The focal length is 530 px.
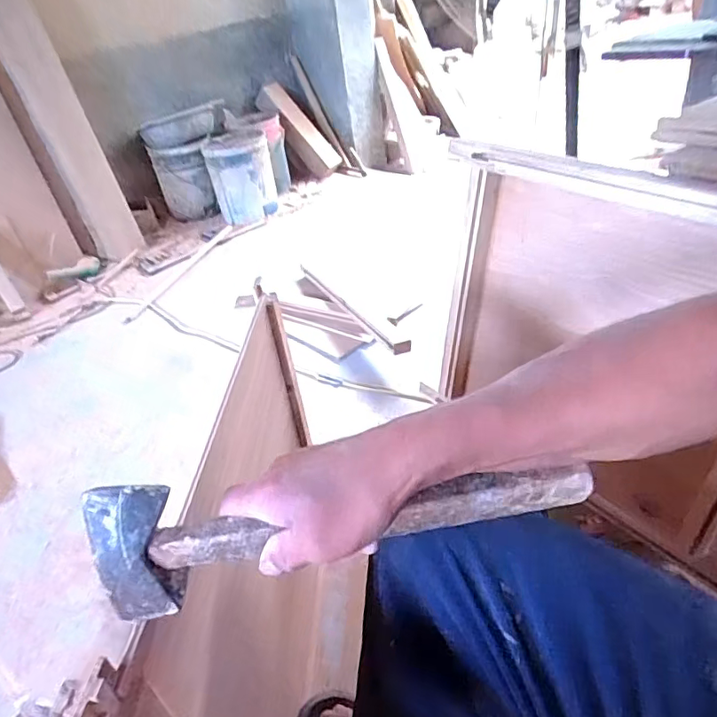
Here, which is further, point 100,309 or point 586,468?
point 100,309

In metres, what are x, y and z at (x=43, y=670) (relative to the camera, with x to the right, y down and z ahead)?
(-0.531, 0.525, 0.896)

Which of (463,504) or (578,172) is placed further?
(578,172)

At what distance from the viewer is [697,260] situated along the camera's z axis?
727 mm

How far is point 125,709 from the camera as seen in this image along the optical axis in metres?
0.33

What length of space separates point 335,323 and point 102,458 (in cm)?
73.9

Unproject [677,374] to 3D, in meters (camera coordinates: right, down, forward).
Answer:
(0.182, 0.009, 0.305)

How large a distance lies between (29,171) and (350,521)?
7.461ft

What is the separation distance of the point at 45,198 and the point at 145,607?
218.6 centimetres

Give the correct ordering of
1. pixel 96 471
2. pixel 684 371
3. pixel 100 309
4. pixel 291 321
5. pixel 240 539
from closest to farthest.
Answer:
1. pixel 684 371
2. pixel 240 539
3. pixel 96 471
4. pixel 291 321
5. pixel 100 309

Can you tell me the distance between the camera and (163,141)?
219.2 centimetres

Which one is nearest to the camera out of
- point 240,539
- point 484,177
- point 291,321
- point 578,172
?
point 240,539

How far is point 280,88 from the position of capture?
2.58 m

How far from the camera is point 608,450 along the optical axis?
1.064ft

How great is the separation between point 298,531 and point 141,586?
0.384 ft

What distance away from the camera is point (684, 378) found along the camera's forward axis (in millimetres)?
304

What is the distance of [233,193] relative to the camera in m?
2.31

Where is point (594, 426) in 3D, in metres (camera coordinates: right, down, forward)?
(0.141, 0.041, 0.319)

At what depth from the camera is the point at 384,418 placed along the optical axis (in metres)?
1.32

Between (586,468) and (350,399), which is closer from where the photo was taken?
(586,468)

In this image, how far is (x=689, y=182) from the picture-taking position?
700 mm

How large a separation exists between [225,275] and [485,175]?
1.38 metres

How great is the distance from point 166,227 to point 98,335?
0.83 metres
